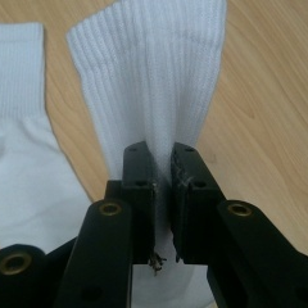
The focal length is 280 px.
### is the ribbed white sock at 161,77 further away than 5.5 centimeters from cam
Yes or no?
yes

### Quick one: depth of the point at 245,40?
31.7 centimeters

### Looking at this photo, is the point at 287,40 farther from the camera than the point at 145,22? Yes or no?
yes

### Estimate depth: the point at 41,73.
25.6 centimeters

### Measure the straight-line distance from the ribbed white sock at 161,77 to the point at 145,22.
2.2 centimeters

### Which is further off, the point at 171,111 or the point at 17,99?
the point at 17,99

